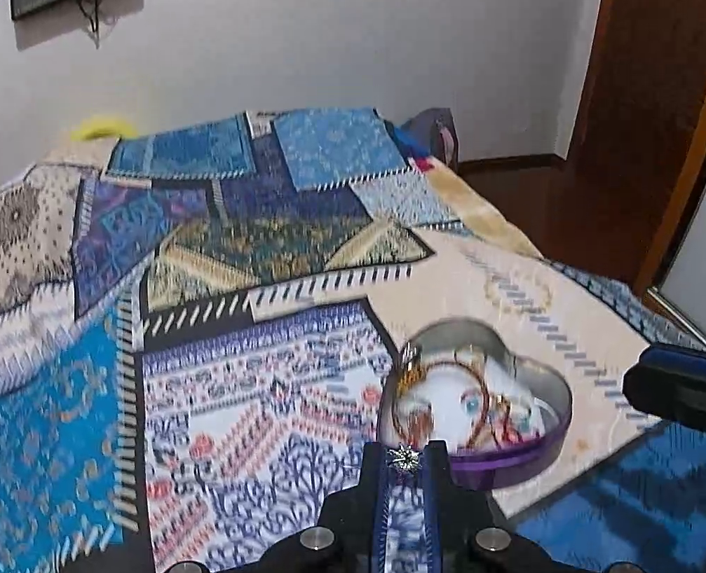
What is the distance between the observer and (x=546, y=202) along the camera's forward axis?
1.813 m

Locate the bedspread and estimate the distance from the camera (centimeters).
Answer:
[239,387], 26.4 centimeters

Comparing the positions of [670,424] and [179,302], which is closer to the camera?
[670,424]

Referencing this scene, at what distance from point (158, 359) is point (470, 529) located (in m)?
0.256

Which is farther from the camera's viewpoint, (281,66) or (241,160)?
(281,66)

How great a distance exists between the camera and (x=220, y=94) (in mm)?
1281

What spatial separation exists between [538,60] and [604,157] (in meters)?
0.567

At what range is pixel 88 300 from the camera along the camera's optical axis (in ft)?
1.331

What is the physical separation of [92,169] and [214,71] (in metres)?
0.830

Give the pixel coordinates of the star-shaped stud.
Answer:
[405,457]

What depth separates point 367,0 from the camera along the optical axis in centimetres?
126.7

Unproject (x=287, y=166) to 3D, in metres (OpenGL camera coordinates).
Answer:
(-0.111, 0.201, -0.696)

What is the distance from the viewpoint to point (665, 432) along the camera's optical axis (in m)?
0.187

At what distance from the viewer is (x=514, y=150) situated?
6.484 feet

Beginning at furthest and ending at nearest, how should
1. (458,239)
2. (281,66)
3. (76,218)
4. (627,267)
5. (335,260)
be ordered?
1. (627,267)
2. (281,66)
3. (76,218)
4. (458,239)
5. (335,260)

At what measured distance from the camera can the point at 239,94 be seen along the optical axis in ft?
4.288

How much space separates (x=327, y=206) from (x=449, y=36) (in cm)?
127.3

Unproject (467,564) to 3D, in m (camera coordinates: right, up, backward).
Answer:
(0.020, -0.052, -0.066)

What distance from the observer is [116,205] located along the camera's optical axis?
496 millimetres
